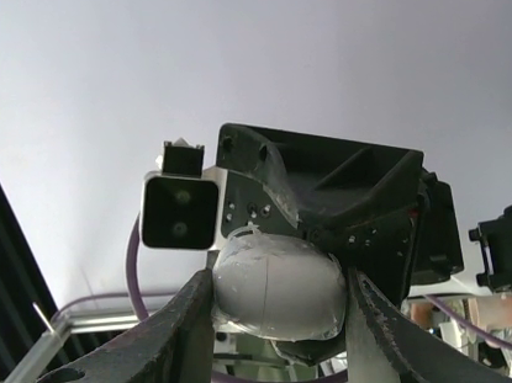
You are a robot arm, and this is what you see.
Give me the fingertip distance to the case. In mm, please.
approximately 14 mm
